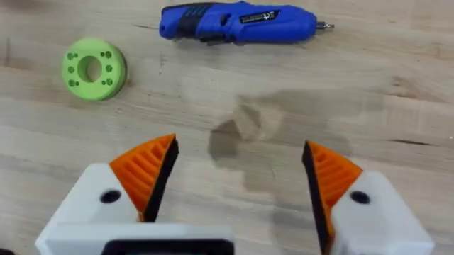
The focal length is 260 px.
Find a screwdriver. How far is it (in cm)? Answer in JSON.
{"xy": [237, 23], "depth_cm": 32.4}
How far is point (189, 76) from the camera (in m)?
0.377
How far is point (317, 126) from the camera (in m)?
0.362
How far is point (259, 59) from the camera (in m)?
0.366
